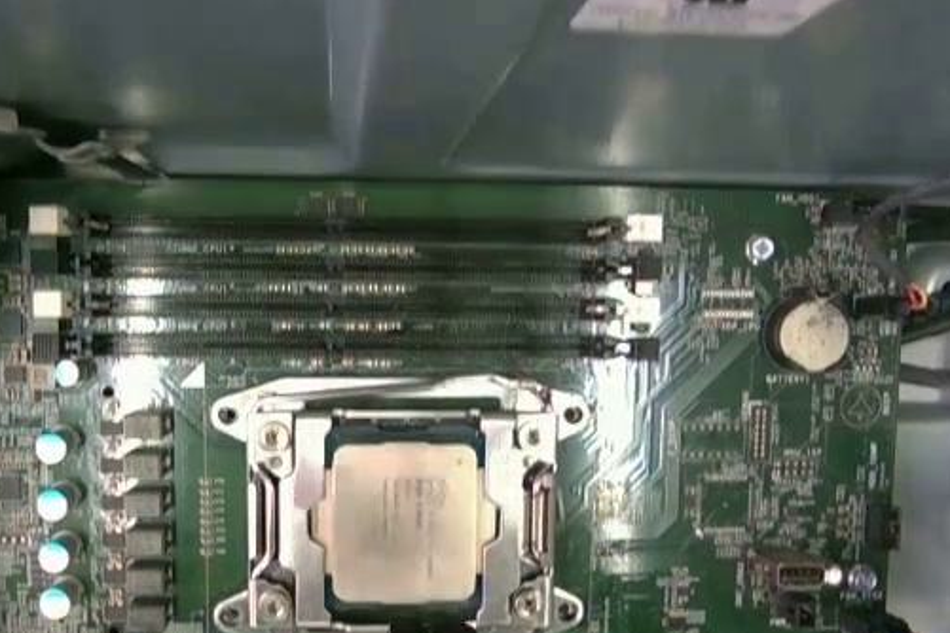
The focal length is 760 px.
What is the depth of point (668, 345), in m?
0.209
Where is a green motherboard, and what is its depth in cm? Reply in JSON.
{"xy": [729, 472], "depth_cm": 21.3}
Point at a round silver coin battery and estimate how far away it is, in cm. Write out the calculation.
Position in the image: (812, 330)
Opposite edges: (788, 309), (840, 361)
Apparent span = √((840 - 788)² + (361 - 309)²) = 74 px
Physical span ≈ 2.1 cm
Depth = focal length × physical span / apparent span = 760 × 2.1 / 74 = 21.6 cm
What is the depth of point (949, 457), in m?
0.232
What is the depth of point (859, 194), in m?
0.208
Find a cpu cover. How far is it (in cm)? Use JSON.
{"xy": [399, 412], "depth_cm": 20.1}
